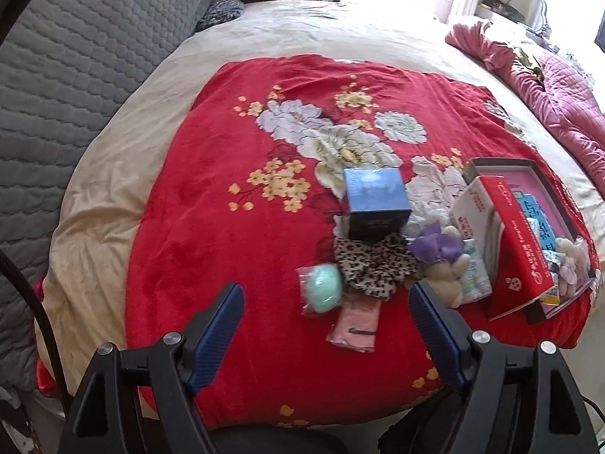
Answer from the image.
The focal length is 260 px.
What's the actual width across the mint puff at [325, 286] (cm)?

4 centimetres

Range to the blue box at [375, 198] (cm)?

30 centimetres

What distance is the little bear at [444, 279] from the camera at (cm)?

27 centimetres

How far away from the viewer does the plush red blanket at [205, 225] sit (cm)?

31 centimetres

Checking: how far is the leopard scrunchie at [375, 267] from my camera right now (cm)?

29 centimetres

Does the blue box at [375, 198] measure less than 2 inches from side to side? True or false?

false

